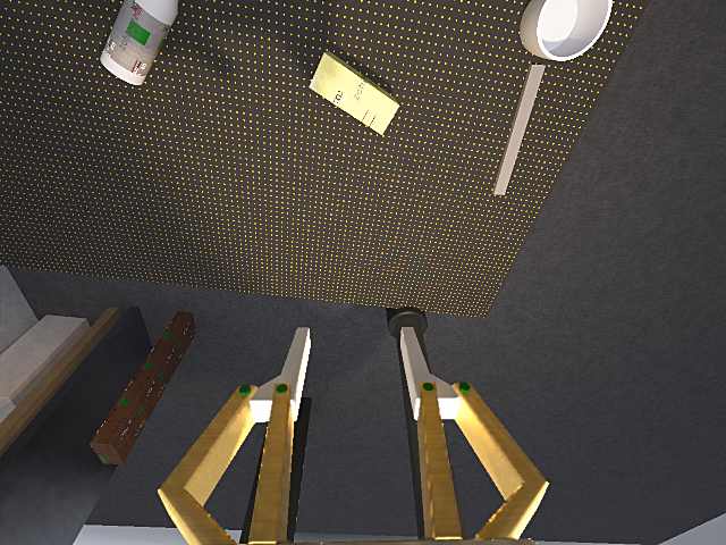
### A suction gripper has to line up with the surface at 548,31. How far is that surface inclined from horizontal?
0 degrees

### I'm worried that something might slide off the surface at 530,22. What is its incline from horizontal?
87 degrees

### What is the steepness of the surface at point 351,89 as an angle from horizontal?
0 degrees

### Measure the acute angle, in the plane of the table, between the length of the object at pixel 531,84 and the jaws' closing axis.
88 degrees

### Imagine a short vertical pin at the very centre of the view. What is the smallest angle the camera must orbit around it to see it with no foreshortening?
54 degrees

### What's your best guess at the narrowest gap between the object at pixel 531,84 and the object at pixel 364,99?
0.186 meters

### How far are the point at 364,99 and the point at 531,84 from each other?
0.250 meters

